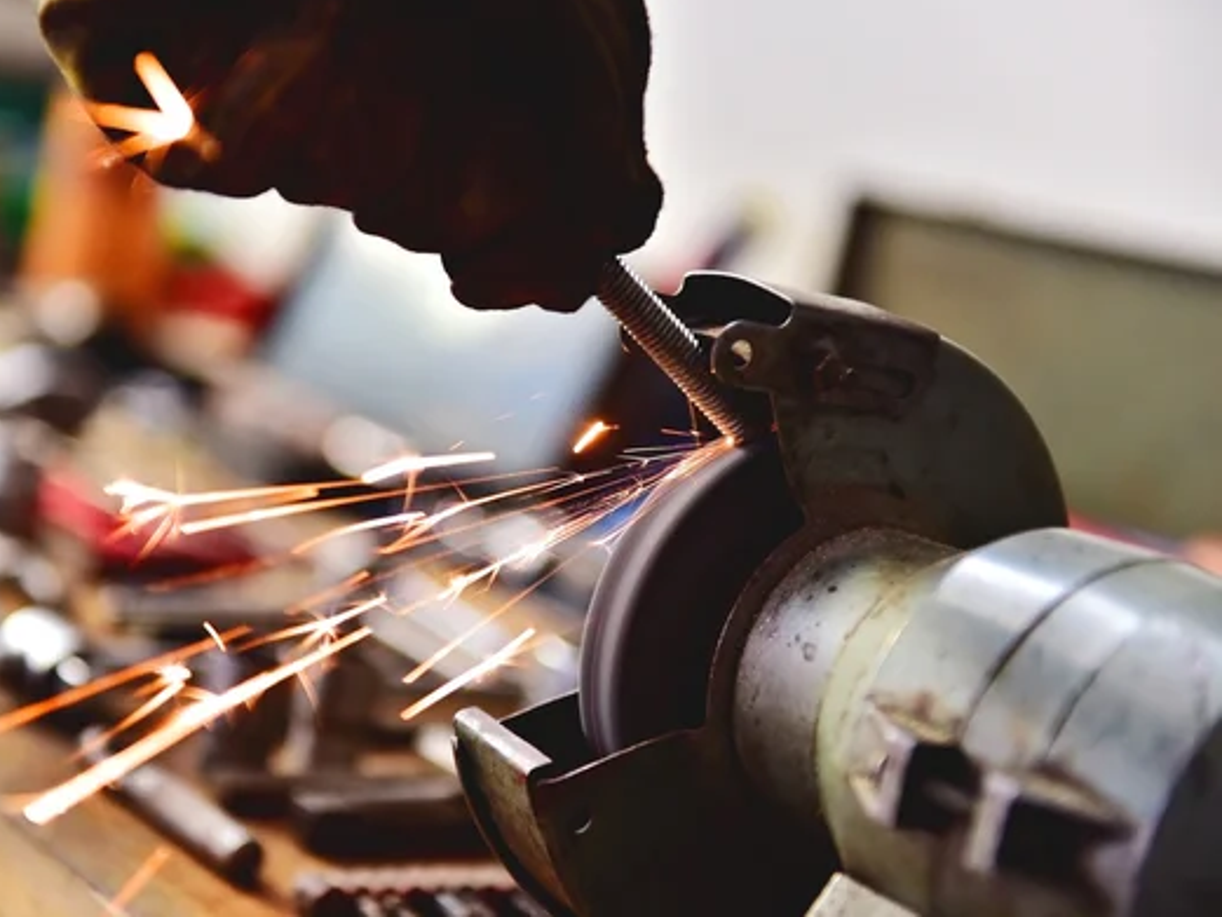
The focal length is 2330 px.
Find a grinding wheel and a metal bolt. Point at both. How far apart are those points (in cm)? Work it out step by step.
Grinding wheel: at (679, 596), depth ≈ 67.9 cm
Metal bolt: at (667, 345), depth ≈ 65.7 cm
Gap across the image ≈ 7.2 cm
Depth gap = 67.9 - 65.7 = 2.2 cm
Total distance = √(gap across the image² + depth gap²) = √(7.2² + 2.2²) = 7.5 cm
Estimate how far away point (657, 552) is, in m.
0.68
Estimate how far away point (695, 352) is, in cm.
66.1
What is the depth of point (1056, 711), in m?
0.60
